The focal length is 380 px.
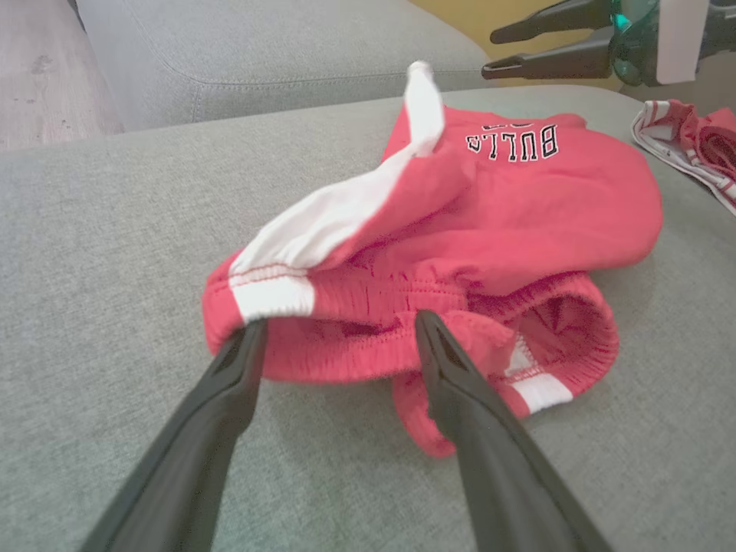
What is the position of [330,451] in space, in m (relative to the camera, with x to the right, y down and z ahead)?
(-0.013, 0.060, 0.126)

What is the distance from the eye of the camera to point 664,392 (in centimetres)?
18.1

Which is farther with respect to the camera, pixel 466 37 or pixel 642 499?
pixel 466 37

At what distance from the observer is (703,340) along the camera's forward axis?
21.2 centimetres

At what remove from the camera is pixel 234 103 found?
427mm

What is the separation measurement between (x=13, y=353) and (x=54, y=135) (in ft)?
3.097

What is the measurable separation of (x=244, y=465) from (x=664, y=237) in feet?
0.985

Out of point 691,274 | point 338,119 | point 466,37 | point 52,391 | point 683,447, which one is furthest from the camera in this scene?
point 466,37

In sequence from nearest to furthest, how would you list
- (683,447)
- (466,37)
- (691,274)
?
(683,447), (691,274), (466,37)

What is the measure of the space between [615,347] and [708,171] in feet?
1.035

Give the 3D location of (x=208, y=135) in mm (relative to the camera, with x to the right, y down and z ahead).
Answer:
(-109, -97, 253)

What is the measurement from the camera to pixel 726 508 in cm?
15.2

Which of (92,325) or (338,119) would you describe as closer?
(92,325)

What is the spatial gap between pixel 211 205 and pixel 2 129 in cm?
98.4

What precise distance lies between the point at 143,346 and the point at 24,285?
6.2cm

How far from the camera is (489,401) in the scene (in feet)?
0.254

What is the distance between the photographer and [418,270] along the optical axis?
137 millimetres

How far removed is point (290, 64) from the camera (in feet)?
1.509

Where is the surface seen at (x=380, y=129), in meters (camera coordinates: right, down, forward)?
(0.009, -0.115, 0.300)

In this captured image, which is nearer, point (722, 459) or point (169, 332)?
point (169, 332)

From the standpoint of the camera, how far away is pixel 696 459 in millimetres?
163

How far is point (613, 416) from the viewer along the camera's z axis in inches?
6.48

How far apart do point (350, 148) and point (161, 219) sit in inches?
5.49
